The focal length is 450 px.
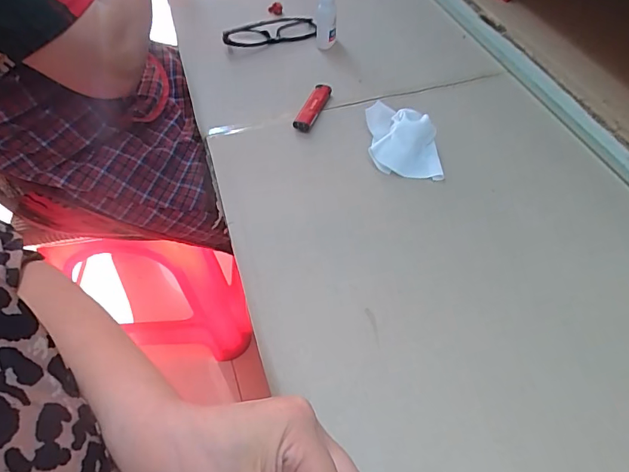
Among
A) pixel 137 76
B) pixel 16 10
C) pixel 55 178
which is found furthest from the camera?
pixel 55 178

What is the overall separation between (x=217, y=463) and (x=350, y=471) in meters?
0.07

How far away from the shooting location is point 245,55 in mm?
578

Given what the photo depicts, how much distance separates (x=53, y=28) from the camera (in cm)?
43.7

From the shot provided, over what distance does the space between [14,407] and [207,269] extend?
0.77 m

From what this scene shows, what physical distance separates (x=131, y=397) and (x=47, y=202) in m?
0.51

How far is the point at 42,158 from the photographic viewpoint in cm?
58.2

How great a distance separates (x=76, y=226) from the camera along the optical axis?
659 mm

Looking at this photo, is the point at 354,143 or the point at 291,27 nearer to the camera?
the point at 354,143

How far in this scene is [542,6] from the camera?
651 millimetres

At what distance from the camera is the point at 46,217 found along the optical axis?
64.4 cm

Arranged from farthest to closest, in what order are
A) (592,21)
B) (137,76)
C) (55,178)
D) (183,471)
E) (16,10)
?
(592,21) > (55,178) > (137,76) > (16,10) > (183,471)

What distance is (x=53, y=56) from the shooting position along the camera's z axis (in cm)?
46.3

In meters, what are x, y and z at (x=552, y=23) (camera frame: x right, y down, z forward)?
(0.330, -0.297, 0.651)

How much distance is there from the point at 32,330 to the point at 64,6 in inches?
14.72

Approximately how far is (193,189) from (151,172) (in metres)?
0.06

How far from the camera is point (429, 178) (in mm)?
435

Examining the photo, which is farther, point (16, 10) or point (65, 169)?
point (65, 169)

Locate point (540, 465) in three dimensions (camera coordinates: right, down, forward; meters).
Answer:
(0.139, 0.141, 0.288)

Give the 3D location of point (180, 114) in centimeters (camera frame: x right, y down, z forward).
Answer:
(-21.8, -19.6, 71.9)

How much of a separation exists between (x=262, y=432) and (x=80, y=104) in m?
0.55

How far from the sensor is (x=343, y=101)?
1.683ft

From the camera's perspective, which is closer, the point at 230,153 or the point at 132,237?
the point at 230,153
